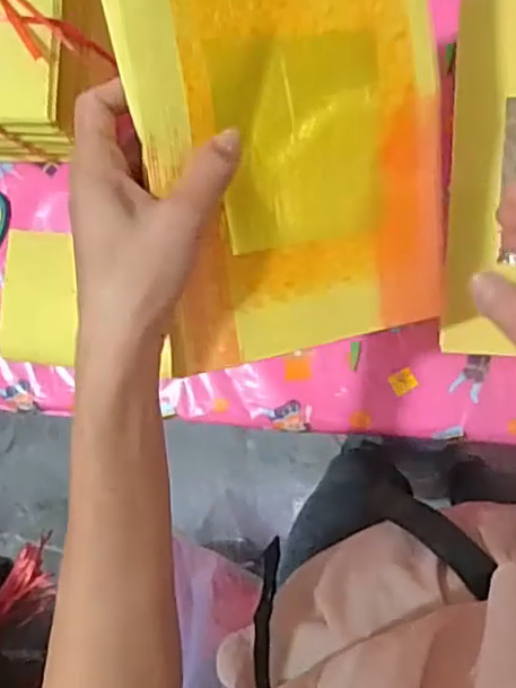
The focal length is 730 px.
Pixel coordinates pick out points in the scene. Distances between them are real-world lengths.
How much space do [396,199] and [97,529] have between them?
0.227 metres

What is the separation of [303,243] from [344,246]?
2.4 centimetres

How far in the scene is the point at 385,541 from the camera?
1.662ft

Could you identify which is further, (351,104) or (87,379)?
(351,104)

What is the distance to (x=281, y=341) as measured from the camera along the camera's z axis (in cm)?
38.2

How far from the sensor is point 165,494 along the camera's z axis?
0.364 m

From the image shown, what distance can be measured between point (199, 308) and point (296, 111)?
0.110 m

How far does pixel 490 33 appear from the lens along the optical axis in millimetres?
466

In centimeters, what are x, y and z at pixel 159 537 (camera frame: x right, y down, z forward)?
(-4.8, 9.5, 35.9)

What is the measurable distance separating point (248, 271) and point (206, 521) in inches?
43.29

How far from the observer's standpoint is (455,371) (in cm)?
60.6

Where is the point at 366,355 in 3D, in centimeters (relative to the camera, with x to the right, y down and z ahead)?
(9.2, 1.0, 61.9)

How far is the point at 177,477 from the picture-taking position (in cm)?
140.1

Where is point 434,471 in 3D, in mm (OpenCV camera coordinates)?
(312, 226, 1289)

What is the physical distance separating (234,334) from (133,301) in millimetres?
68

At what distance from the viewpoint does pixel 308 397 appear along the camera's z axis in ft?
2.049

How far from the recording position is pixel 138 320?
12.51 inches

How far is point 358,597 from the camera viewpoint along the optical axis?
1.539 ft

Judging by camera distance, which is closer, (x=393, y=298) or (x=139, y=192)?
(x=139, y=192)
